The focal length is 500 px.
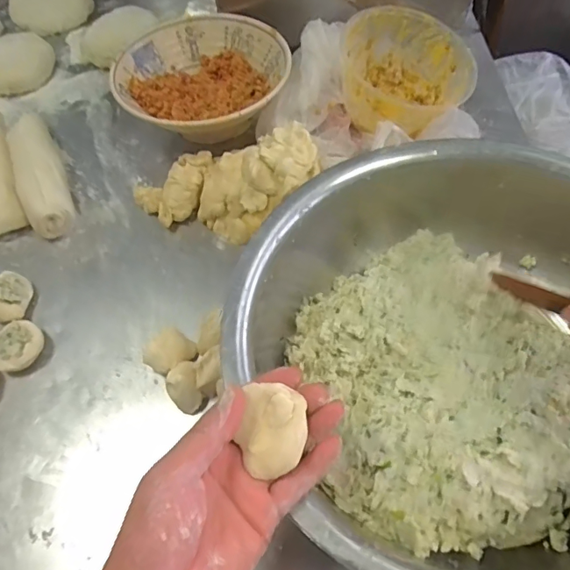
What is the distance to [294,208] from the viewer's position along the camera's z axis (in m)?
0.449

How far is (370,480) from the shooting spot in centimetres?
35.9

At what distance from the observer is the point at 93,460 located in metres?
0.457

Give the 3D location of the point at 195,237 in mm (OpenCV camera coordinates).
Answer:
(-104, -55, 574)

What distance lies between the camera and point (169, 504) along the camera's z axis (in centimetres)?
26.0

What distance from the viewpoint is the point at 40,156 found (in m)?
0.574

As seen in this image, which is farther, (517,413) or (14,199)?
(14,199)

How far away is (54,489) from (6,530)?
4.6 cm

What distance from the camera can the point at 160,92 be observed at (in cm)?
60.6

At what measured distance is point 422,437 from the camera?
362mm

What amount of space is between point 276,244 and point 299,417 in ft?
0.591

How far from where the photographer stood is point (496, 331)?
417mm

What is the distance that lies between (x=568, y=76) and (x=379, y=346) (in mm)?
992

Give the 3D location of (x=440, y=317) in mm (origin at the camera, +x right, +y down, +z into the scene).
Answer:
(135, 28, 429)

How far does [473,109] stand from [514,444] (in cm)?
44.6

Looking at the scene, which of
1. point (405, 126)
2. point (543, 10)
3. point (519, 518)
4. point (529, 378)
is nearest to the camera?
point (519, 518)

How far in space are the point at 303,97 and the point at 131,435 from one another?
0.419 metres

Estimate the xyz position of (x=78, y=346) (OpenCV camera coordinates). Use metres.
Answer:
(-0.213, 0.064, 0.514)

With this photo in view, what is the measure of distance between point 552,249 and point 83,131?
1.922 feet

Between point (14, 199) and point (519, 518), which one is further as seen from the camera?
point (14, 199)

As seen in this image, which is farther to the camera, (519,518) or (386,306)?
(386,306)

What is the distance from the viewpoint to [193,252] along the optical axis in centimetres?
56.7

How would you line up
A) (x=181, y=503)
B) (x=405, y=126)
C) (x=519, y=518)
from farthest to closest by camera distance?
(x=405, y=126), (x=519, y=518), (x=181, y=503)
